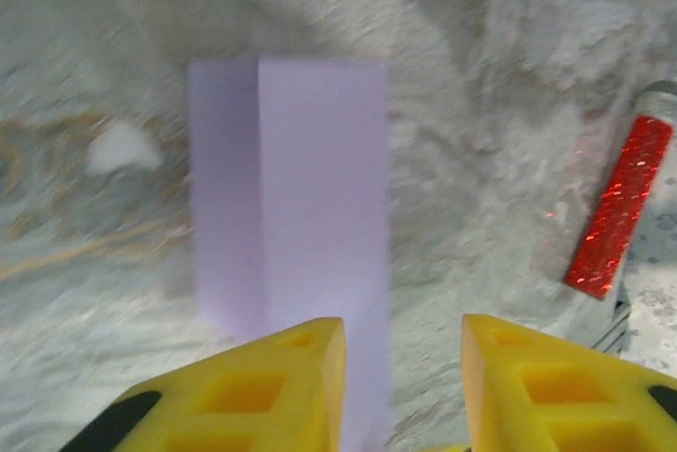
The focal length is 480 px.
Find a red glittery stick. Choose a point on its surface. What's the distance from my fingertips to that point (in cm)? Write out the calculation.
Where the fingertips would meet: at (400, 340), depth: about 9.3 cm
Red glittery stick: at (601, 251), depth: about 45.3 cm
Ahead = object depth - fingertip depth = 45.3 - 9.3 = 36.0 cm
Right of the fingertips: about 19.8 cm
Down from the fingertips: about 5.1 cm
Distance = sqrt(ahead^2 + right^2 + down^2) = sqrt(36.0^2 + 19.8^2 + 5.1^2) = 41.4 cm
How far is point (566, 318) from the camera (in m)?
0.503
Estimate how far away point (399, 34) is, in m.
0.232
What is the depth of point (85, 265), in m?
0.155
